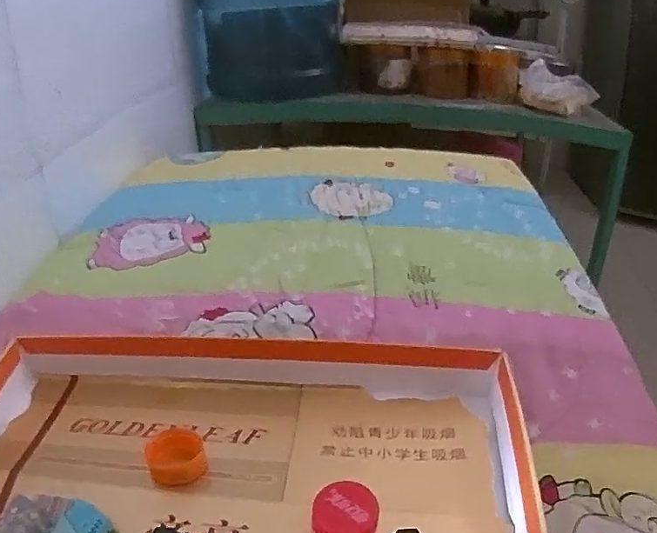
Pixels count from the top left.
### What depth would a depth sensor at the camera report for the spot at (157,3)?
75.2 centimeters

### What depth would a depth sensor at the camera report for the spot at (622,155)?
90.2 centimeters

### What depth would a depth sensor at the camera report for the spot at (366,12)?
98.2 centimeters

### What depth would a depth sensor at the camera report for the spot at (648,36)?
151.2 centimeters

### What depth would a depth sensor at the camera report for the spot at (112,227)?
52.0 centimeters

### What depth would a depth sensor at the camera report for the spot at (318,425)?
27.4 centimeters

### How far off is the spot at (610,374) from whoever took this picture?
31.7 centimeters

